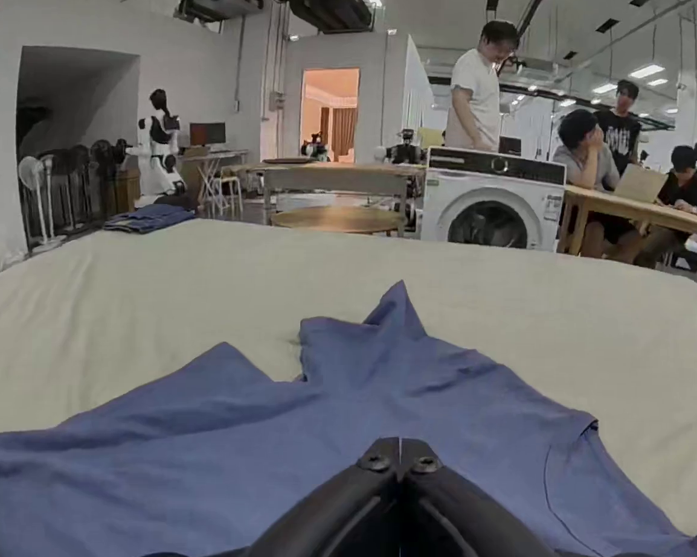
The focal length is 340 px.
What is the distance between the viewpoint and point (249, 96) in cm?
552.2

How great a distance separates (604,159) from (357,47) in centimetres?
538.7

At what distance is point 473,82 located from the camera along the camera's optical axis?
5.361 feet

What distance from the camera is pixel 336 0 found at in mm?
4179

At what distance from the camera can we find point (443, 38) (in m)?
7.394

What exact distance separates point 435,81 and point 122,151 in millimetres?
7554

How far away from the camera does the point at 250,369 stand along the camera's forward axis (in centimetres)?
35.5

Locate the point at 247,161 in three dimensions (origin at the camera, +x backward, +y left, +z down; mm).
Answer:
(-5887, 1858, -2104)

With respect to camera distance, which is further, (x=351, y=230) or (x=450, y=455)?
(x=351, y=230)

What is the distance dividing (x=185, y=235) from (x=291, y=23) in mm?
6729

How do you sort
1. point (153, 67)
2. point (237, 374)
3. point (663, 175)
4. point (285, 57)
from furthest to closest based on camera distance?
point (285, 57), point (153, 67), point (663, 175), point (237, 374)

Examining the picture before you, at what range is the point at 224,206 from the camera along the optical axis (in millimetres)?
4531

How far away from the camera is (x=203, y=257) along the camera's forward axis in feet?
2.455

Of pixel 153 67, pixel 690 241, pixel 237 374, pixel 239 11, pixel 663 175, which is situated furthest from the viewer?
pixel 239 11

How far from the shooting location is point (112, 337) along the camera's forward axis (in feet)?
1.354

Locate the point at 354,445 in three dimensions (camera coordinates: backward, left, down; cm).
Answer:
(-26.8, -0.2, 14.1)

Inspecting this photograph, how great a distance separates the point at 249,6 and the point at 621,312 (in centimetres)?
661.3

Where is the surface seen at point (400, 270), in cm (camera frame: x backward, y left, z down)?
(-70.3, -10.6, -1.8)

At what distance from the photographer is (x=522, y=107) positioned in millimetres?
6919

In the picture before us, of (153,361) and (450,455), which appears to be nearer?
(450,455)

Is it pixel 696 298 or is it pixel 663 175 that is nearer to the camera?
pixel 696 298

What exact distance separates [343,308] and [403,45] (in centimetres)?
643.0

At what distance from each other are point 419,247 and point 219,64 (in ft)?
20.565
